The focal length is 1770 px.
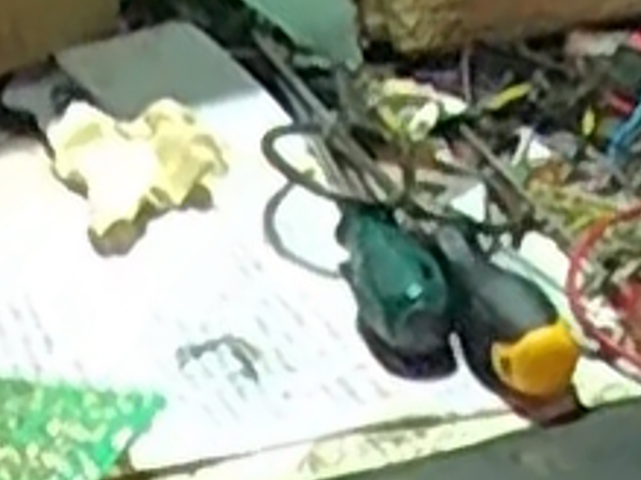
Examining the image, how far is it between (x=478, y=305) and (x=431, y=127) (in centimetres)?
20.2

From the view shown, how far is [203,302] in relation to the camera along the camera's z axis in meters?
0.624

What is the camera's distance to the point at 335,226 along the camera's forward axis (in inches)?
25.93

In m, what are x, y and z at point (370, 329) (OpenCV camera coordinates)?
(0.017, 0.030, 0.594)

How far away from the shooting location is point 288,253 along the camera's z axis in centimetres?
66.2

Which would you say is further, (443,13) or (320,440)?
(443,13)

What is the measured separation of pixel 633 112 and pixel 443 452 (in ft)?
0.894

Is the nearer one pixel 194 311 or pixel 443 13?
pixel 194 311

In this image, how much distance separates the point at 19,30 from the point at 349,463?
35.3 cm

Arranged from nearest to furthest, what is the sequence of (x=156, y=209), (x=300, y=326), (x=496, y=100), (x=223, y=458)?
(x=223, y=458), (x=300, y=326), (x=156, y=209), (x=496, y=100)

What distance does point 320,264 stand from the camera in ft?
2.133

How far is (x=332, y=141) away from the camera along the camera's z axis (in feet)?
2.363

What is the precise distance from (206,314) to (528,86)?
0.228 metres

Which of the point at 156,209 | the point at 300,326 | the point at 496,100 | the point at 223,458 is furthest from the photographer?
the point at 496,100

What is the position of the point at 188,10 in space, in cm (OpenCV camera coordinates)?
(-6.5, -11.3, 87.6)

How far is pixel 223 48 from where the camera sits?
0.810m

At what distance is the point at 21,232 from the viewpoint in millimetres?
669

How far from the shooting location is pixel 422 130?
0.768 metres

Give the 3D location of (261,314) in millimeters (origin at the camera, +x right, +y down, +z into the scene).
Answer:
(-20, 26, 614)

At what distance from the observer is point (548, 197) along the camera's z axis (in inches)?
27.30

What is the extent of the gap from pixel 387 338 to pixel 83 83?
0.876ft

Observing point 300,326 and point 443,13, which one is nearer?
point 300,326

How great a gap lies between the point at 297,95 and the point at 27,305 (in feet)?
0.692
